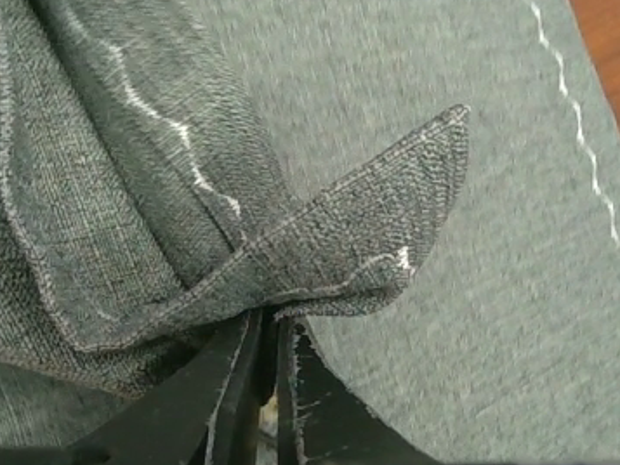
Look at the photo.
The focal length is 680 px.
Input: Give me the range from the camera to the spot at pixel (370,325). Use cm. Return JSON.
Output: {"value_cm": 22}
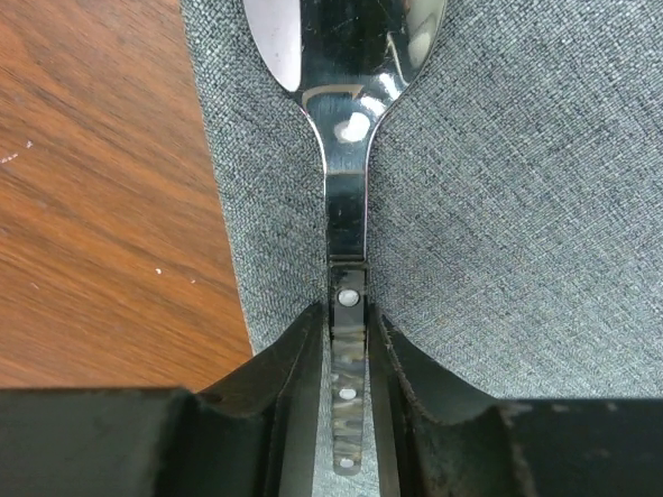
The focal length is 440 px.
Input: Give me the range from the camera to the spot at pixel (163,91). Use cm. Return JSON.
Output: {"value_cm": 12}
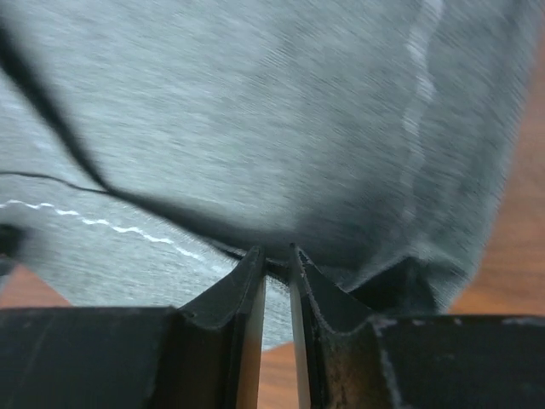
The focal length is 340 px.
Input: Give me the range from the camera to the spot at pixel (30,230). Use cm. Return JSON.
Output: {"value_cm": 23}
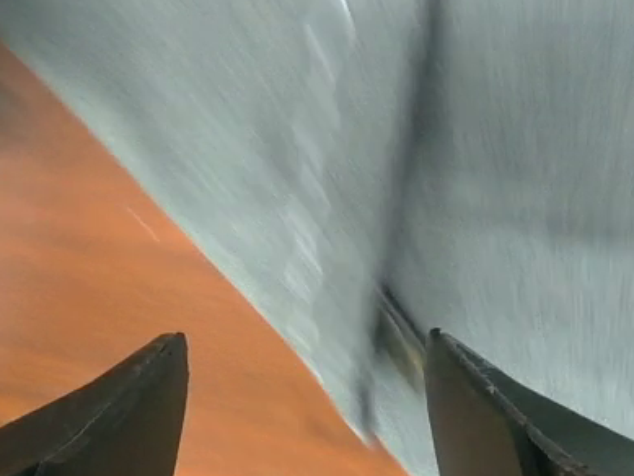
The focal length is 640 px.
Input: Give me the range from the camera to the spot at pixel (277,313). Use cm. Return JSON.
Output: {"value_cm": 22}
